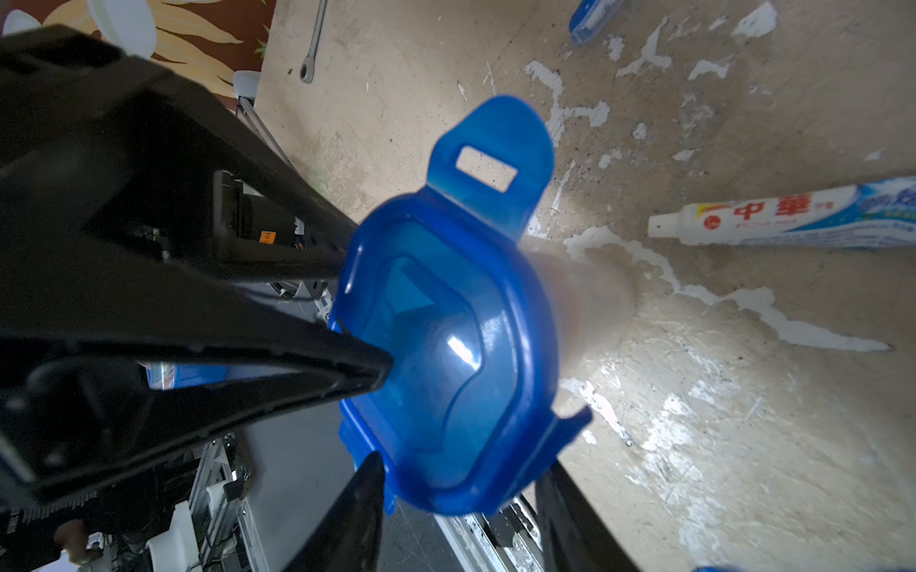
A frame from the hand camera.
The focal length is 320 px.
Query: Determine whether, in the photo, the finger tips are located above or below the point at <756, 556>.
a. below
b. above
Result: b
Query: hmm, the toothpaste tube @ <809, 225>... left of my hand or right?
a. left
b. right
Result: b
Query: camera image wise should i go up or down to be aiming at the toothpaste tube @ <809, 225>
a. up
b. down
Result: a
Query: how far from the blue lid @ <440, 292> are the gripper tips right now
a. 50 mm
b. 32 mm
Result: a
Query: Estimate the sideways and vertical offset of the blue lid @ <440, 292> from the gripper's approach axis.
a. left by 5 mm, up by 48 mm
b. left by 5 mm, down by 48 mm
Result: a
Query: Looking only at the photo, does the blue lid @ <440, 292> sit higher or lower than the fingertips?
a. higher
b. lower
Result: a
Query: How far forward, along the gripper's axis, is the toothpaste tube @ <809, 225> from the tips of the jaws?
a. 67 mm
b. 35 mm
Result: a
